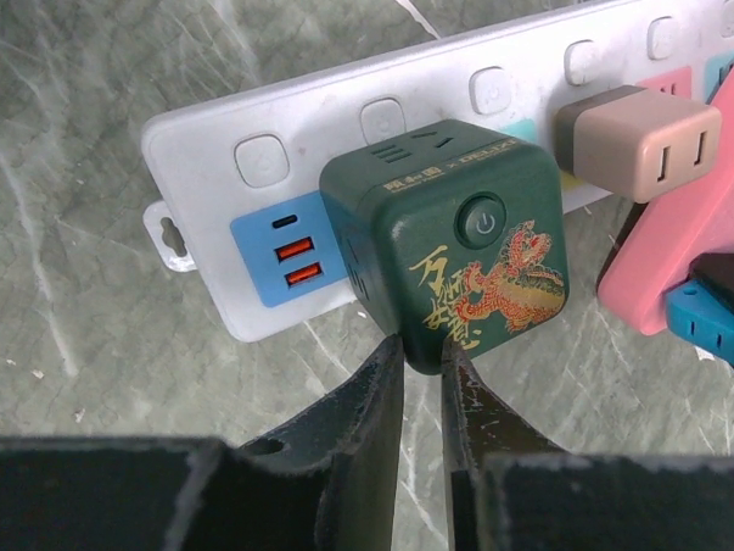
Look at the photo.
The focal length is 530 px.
Prompt: With x set to the white power strip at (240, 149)'s center column, would img[:, x:] contain the plug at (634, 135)'s center?
Response: Yes

Prompt: To set a cup down right next to the white power strip, which side of the image should it go on, right or left?
Response: Left

Prompt: Looking at a transparency of this image from its reverse side, is the plug to the left or right?
Response: Left

